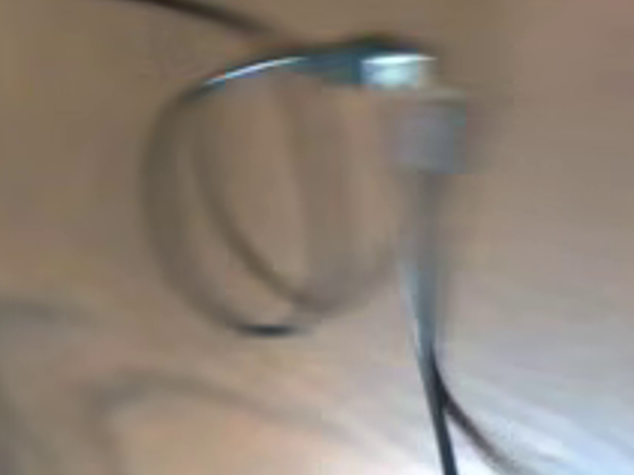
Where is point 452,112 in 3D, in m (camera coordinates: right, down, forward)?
(0.045, -0.043, 0.341)

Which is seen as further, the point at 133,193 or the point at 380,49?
the point at 133,193

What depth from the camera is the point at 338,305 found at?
1.169 ft

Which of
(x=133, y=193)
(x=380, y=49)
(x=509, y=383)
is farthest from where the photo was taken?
(x=133, y=193)

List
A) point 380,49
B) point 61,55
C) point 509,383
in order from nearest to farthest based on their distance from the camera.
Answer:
point 509,383 < point 380,49 < point 61,55

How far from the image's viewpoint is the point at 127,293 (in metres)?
0.405

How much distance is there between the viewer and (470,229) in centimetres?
33.4

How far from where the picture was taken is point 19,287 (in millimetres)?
437

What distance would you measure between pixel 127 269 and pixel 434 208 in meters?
0.138

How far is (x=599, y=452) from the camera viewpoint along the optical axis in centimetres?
30.7

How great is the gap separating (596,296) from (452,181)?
6.1cm

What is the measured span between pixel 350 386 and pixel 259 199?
0.080 m

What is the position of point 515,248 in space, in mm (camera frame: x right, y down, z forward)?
(64, 3, 326)

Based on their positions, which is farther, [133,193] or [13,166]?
[13,166]

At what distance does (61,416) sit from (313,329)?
0.132 m

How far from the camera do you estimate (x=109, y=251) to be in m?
0.412

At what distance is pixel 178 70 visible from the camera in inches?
15.82

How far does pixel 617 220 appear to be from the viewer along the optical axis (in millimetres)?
311

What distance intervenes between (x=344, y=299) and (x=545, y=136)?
9.0 cm

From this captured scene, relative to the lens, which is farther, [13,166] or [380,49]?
[13,166]

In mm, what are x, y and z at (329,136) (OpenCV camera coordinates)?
(3, -37, 364)

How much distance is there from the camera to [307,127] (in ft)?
1.210

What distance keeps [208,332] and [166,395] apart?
0.107 feet
